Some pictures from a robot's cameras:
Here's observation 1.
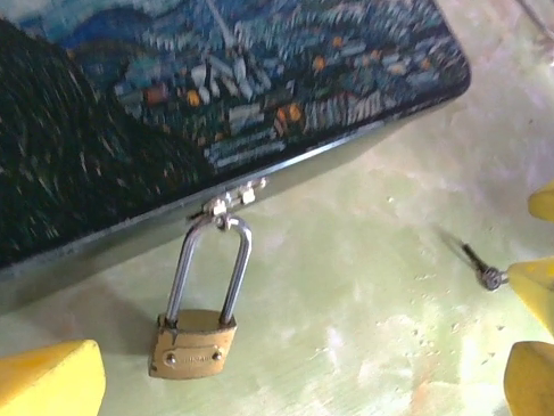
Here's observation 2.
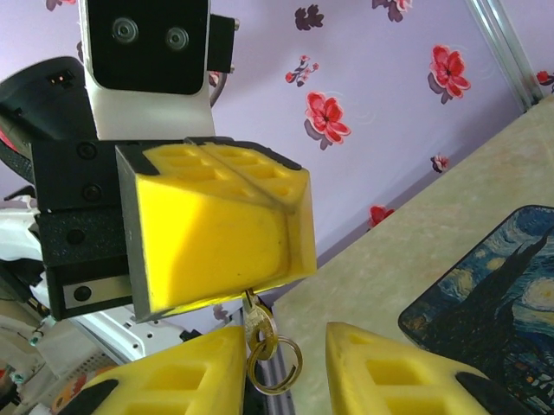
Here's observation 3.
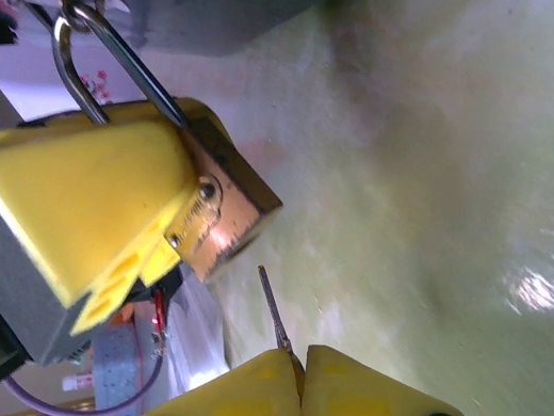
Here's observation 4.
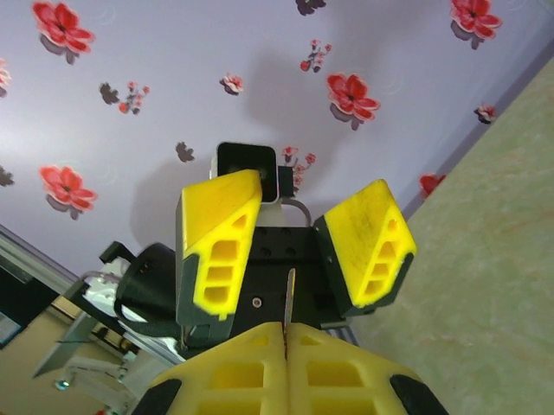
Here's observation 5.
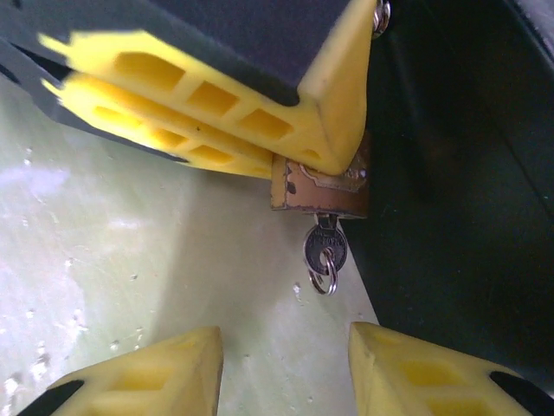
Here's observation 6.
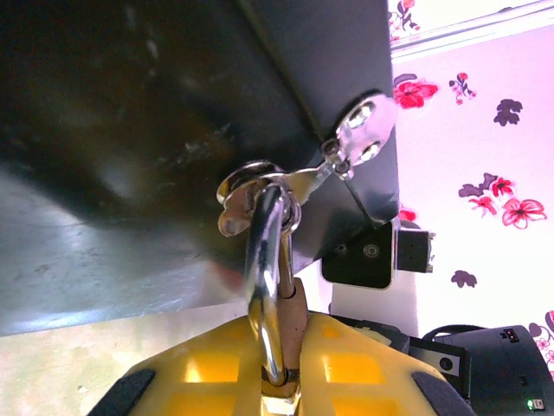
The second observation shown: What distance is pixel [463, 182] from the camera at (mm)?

approx. 595 mm

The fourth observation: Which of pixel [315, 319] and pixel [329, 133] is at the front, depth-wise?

pixel [315, 319]

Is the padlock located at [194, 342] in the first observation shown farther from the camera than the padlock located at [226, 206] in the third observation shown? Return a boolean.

true

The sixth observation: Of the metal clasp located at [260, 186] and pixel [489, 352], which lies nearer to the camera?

the metal clasp located at [260, 186]

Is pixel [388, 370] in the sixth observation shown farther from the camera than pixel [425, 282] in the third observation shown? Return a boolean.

false

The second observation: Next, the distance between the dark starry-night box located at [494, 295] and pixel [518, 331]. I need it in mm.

approx. 40 mm

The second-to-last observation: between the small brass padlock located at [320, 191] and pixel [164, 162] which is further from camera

pixel [164, 162]

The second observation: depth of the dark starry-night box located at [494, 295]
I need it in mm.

approx. 270 mm

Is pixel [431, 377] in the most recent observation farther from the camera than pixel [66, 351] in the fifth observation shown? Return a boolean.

false

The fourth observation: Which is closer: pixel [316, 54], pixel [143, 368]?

pixel [316, 54]

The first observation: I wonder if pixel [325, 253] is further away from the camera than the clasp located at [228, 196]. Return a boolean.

true

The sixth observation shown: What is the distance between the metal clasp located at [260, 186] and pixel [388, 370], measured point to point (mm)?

approx. 44 mm

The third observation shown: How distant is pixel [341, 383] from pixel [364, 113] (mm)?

approx. 66 mm

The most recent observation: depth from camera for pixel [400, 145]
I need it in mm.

approx. 717 mm

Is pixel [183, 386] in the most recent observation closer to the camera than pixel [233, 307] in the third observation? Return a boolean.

true

